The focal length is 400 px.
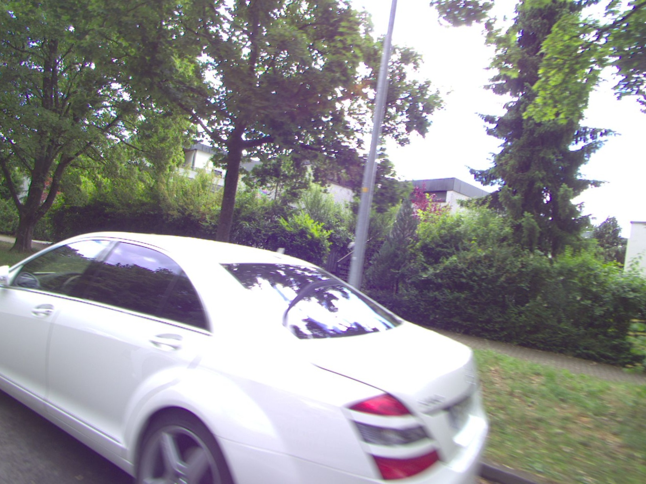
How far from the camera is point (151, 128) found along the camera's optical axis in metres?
10.1

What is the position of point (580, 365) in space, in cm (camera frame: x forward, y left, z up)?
(766, -503, -232)

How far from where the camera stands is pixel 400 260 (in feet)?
36.1

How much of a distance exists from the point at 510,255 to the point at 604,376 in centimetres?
339

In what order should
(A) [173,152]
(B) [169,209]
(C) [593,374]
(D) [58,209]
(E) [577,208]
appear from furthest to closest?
(D) [58,209], (B) [169,209], (A) [173,152], (E) [577,208], (C) [593,374]

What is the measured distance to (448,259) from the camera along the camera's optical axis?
36.5 ft

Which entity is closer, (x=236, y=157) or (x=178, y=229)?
(x=236, y=157)

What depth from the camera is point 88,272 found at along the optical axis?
259cm

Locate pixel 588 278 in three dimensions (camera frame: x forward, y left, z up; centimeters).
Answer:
(898, -605, -79)

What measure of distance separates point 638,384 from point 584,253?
10.8ft

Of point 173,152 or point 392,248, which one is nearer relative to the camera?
point 392,248

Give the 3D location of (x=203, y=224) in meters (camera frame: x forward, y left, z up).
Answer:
(14.26, 4.25, 0.60)

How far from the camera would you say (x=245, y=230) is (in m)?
13.5

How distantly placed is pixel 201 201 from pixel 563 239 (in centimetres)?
1201

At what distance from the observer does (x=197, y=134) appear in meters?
7.32

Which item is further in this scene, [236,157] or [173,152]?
[173,152]

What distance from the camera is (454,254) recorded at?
40.5ft

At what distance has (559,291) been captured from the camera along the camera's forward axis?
9.17 m

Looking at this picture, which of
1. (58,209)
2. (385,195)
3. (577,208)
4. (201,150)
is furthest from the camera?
(201,150)

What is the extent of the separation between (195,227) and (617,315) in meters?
13.2

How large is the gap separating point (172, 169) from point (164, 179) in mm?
463

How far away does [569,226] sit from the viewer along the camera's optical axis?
11264 millimetres

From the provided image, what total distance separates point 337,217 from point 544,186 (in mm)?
7535
